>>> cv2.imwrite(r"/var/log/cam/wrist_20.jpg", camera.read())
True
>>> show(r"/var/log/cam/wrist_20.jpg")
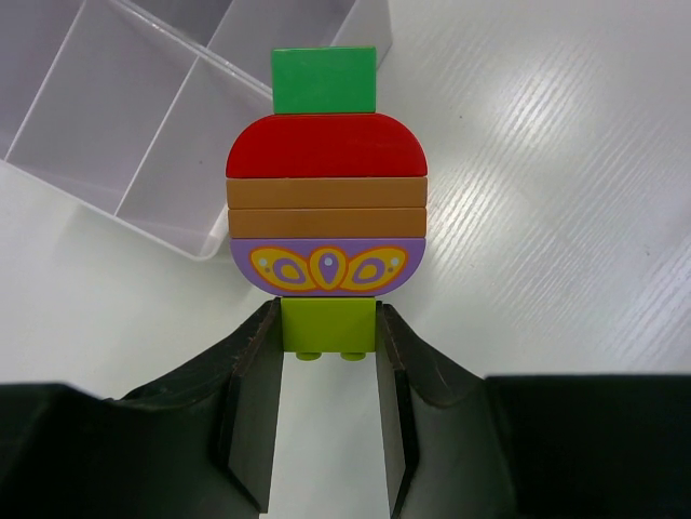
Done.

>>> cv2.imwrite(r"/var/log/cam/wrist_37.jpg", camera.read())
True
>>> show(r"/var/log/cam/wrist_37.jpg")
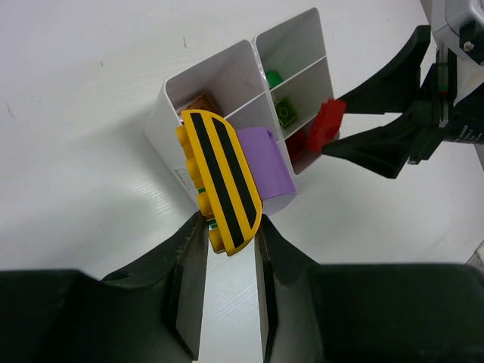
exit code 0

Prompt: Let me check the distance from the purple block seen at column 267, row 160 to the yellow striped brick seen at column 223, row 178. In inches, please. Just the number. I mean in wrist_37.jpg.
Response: 0.8

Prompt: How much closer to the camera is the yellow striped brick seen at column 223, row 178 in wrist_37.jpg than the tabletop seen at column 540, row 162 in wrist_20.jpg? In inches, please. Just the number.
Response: 5.5

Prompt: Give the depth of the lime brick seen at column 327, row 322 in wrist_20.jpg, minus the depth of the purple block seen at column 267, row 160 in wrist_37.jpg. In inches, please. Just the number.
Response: 0.8

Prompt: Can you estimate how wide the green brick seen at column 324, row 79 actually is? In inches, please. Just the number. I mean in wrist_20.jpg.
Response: 0.7

